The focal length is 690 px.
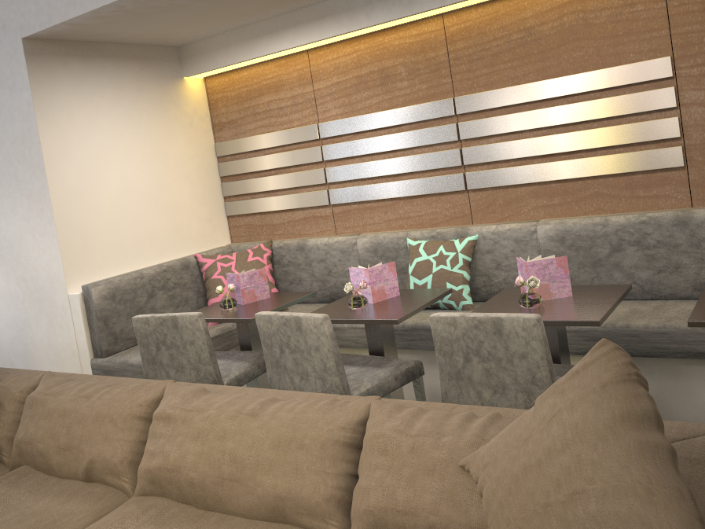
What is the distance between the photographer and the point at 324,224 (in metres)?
4.30

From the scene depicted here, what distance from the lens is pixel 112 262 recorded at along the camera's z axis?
3955 mm

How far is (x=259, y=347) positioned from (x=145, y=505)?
1479 millimetres

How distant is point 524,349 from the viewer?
2150mm

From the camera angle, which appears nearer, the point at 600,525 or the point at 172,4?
the point at 600,525

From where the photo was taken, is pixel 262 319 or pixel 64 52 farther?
pixel 64 52

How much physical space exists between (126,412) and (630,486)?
1.62 meters

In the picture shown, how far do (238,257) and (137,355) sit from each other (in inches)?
34.4

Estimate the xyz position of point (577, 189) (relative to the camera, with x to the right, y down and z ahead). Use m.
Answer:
(1.11, -0.37, 3.42)

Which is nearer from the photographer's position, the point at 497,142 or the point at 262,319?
the point at 262,319

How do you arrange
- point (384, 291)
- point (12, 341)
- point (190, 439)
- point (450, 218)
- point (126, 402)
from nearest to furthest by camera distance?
point (190, 439)
point (126, 402)
point (384, 291)
point (450, 218)
point (12, 341)

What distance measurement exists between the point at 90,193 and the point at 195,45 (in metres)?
1.20

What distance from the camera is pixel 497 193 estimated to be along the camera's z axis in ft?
12.0

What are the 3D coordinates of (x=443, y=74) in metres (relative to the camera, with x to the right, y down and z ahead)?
(0.49, -1.02, 3.66)

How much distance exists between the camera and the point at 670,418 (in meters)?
2.98

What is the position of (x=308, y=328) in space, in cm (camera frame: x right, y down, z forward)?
(-16, 23, 259)

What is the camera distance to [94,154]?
3.86 metres

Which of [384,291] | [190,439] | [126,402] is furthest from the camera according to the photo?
[384,291]

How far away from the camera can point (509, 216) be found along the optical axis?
143 inches

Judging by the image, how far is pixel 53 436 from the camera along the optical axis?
2375mm

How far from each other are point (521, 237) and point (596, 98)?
0.76 meters

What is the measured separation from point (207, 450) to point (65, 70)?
2.62 metres

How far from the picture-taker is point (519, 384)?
7.22 feet
